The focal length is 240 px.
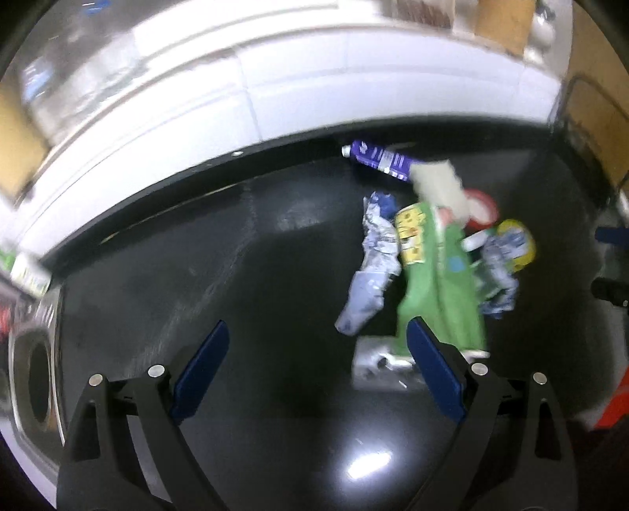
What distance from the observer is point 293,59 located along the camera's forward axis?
7.37 inches

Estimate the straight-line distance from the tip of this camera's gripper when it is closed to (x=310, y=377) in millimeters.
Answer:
81

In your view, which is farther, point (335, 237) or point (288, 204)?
point (288, 204)

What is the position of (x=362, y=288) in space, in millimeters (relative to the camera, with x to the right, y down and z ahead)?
(38, 27, 191)

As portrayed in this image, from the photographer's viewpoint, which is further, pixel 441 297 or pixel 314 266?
pixel 314 266

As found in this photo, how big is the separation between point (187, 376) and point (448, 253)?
180 mm

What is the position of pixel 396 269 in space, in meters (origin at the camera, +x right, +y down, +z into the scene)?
(0.066, 0.012, 0.189)

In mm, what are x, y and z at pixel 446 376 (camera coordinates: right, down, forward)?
(47, 44, 69)

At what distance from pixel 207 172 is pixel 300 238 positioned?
0.147 meters

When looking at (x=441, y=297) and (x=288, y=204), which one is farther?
(x=288, y=204)

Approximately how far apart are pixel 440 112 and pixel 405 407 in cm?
36.9

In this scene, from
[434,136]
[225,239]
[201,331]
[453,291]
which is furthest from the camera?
[434,136]

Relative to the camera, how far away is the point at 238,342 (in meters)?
0.197

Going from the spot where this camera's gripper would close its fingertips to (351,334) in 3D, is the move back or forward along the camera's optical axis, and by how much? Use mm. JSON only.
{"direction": "forward", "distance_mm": 62}

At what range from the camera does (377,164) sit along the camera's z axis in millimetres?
258

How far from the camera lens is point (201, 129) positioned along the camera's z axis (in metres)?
0.227

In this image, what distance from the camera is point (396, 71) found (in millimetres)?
215

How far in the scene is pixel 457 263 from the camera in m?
0.161

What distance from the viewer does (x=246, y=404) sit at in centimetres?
17.0

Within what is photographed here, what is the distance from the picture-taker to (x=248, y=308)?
0.212 m

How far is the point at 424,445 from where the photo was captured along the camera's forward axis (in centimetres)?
13.8

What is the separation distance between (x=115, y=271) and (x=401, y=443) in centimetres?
38.7

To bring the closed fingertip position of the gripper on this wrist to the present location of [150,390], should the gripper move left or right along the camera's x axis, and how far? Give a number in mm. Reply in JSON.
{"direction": "left", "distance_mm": 54}

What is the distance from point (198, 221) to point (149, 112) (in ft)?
0.486

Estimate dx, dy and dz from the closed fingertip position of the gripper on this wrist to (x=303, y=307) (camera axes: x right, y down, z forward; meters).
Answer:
(-0.010, 0.012, 0.078)

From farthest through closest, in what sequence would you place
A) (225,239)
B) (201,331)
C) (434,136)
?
(434,136)
(225,239)
(201,331)

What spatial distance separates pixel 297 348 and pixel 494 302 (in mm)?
180
